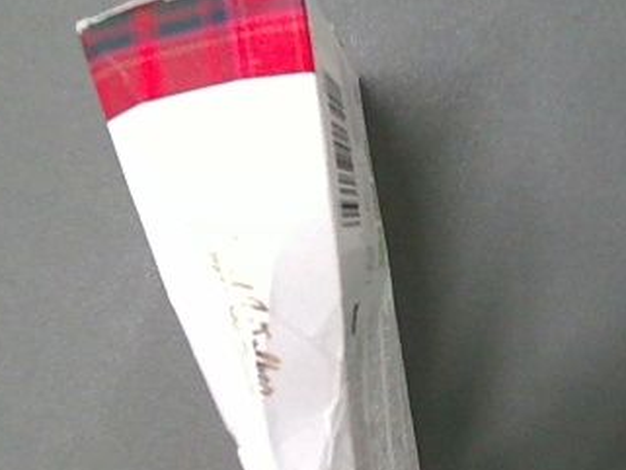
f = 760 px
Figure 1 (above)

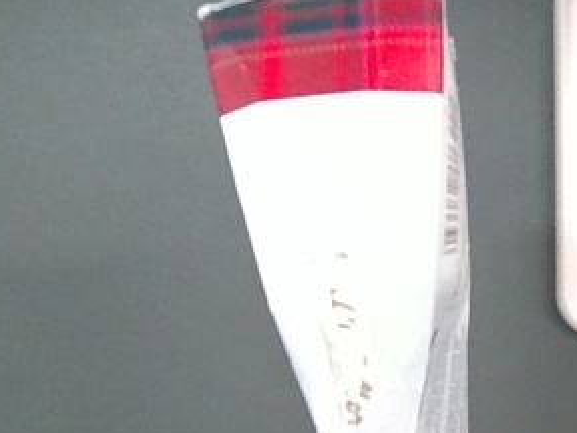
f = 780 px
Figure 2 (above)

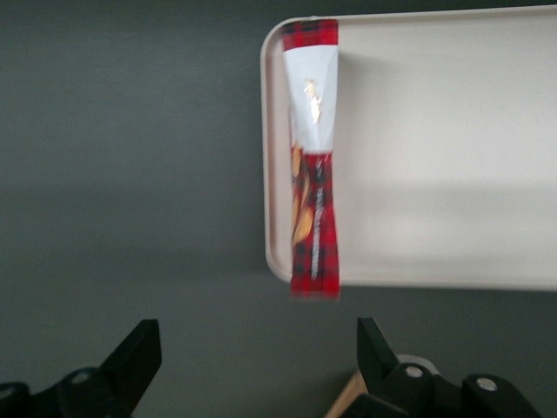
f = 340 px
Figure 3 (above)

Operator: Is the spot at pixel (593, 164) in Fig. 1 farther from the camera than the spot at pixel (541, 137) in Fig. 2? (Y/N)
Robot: N
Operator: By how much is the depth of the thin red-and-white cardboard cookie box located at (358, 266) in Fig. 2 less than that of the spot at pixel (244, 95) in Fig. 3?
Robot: 20.6 cm
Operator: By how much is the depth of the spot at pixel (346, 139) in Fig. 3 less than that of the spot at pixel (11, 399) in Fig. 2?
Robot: 31.1 cm
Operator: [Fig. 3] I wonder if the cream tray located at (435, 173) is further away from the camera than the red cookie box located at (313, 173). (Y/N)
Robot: Y
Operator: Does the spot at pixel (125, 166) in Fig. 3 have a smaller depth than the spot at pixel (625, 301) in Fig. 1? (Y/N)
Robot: N
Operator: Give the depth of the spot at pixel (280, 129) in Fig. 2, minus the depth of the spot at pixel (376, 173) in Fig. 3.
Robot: -20.4 cm
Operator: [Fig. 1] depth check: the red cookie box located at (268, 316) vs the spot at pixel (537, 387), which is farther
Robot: the spot at pixel (537, 387)
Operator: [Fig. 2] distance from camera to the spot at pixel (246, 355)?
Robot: 60.2 cm
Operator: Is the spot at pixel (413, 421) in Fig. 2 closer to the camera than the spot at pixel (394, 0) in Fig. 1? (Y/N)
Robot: Y
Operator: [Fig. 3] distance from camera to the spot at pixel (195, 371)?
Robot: 43.0 cm
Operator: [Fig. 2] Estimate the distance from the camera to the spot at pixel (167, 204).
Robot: 60.8 cm
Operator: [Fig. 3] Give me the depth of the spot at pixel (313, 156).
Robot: 24.6 cm
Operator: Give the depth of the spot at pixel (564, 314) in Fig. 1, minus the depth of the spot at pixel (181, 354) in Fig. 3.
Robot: -20.2 cm
